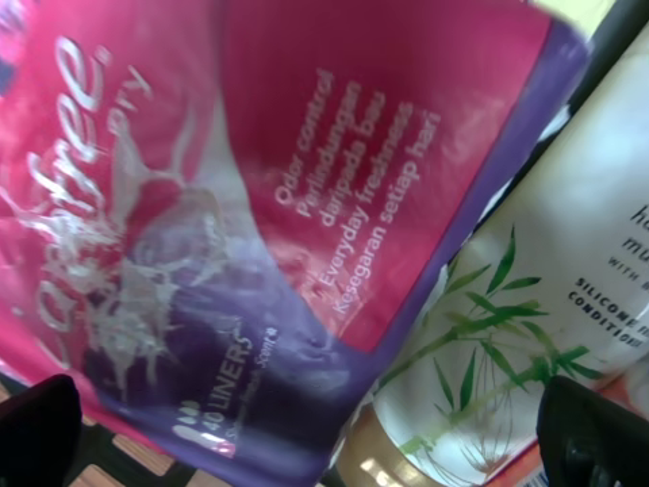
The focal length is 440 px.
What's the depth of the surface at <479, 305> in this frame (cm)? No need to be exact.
13 cm
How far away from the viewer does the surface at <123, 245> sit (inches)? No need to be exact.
3 in
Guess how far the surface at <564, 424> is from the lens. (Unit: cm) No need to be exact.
8 cm
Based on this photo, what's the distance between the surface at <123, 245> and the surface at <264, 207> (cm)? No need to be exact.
3 cm
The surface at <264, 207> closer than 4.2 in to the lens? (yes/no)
yes
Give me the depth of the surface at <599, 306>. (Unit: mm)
112 mm
